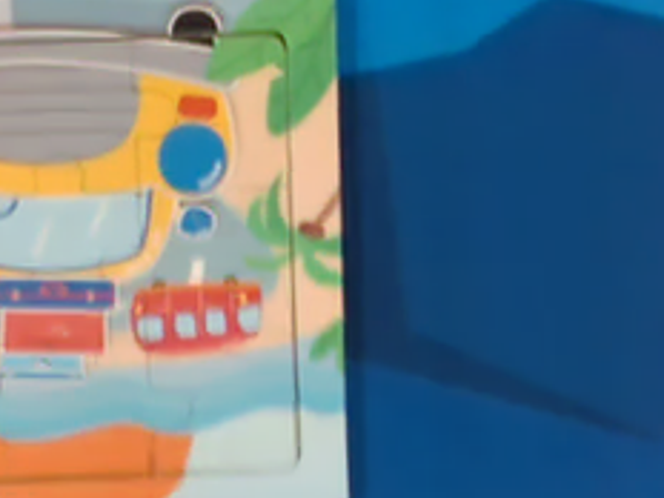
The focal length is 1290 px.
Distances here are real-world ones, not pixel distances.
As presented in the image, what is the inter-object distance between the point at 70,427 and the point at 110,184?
0.07 m

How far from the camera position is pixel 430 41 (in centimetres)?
33.8

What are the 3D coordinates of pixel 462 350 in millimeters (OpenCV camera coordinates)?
(36, 28, 360)

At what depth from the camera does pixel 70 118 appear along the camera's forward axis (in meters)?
0.33

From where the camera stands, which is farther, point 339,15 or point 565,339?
point 565,339

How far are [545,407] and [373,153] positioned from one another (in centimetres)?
8.7

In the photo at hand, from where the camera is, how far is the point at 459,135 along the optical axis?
0.34 meters

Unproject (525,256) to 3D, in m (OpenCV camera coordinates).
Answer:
(0.052, 0.002, 0.354)

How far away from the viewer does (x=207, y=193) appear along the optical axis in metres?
0.34

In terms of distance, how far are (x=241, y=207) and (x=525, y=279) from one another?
3.14 inches

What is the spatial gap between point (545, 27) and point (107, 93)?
0.11 metres

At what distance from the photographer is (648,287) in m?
0.36

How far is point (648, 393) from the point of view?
14.39 inches

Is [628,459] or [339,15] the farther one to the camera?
[628,459]

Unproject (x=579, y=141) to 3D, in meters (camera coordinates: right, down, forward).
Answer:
(0.065, -0.028, 0.347)

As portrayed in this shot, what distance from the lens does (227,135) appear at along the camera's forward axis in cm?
33.6

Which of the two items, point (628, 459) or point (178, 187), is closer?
point (178, 187)

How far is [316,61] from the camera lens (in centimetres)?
33.3

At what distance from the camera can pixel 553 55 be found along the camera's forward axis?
34.1cm

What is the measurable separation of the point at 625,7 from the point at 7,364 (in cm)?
18.9

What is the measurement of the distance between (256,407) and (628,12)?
0.14 m
